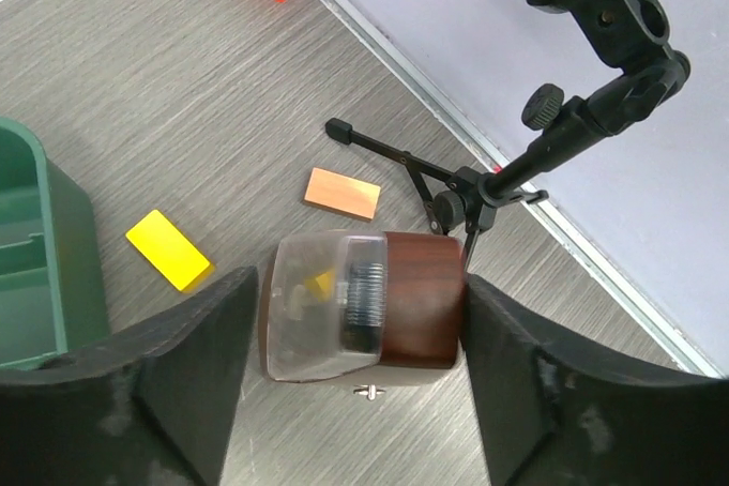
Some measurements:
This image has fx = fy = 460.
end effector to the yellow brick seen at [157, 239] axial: 10 cm
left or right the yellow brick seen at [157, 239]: left
